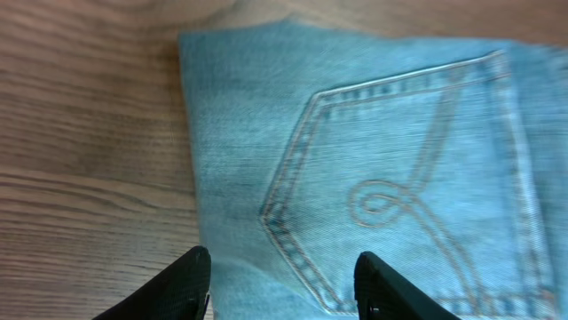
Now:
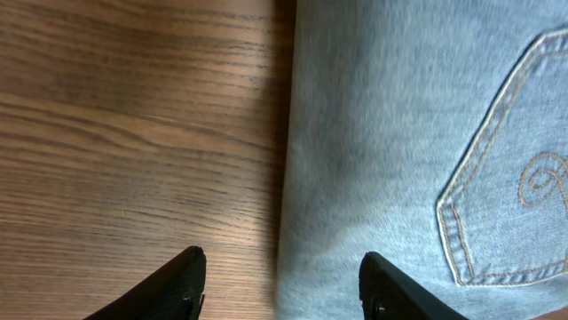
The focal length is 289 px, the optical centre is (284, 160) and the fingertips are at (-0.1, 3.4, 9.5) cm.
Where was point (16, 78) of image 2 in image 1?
[46, 159]
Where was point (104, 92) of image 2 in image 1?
[115, 166]
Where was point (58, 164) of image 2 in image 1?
[71, 226]
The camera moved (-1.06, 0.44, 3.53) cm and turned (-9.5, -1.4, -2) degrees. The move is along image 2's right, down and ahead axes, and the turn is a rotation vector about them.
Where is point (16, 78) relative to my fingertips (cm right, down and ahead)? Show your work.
Match in image 1: (46, 159)
Lens distortion: small
Corrected for the turn = (46, 159) rotated by (9.5, 1.4, 2) degrees = (55, 103)
Disparity in x = 55 - 16 = 39 px
Pixels from centre = 55 - 284 = -229 px
Depth = (focal length · move right - pixels from centre · move ahead) / disparity = (289 · (-1.06) - (-229) · 3.53) / 39 = (-306.34 - (-808.37)) / 39 = 502.03 / 39 = 12.9 cm
Right of the camera = (x - centre x) · depth / focal length = (16 - 284) · 12.9 / 289 = -12.0 cm
Down from the camera = (y - centre y) · depth / focal length = (78 - 160) · 12.9 / 289 = -3.7 cm
Offset = (right, down, depth) - fingertips = (-12.0, -3.7, 12.9) - (-0.1, 3.4, 9.5) = (-11.9, -7.1, 3.4) cm
Between the fingers? no
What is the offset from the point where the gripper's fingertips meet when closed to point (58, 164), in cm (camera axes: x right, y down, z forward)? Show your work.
Match in image 1: (71, 226)
Lens distortion: small
Corrected for the turn = (71, 226) rotated by (9.5, 1.4, 2) degrees = (85, 169)
Disparity in x = 85 - 58 = 27 px
Pixels from centre = 85 - 284 = -199 px
Depth = (focal length · move right - pixels from centre · move ahead) / disparity = (289 · (-1.06) - (-199) · 3.53) / 27 = (-306.34 - (-702.47)) / 27 = 396.13 / 27 = 14.7 cm
Right of the camera ≈ -11.7 cm
Down from the camera ≈ 0.2 cm
Offset = (right, down, depth) - fingertips = (-11.7, 0.2, 14.7) - (-0.1, 3.4, 9.5) = (-11.6, -3.2, 5.2) cm
Between the fingers? no
